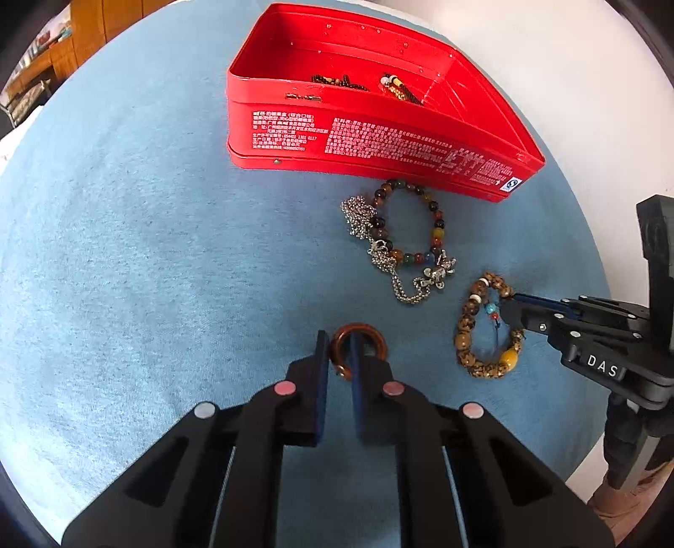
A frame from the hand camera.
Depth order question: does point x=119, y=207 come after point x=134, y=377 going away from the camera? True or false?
true

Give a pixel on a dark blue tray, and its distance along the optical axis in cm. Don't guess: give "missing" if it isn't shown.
missing

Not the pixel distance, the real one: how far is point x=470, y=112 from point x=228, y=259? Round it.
approximately 32 cm

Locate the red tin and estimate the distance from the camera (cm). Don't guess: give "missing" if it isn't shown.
x=379, y=139, 14 cm

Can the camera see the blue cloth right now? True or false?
true

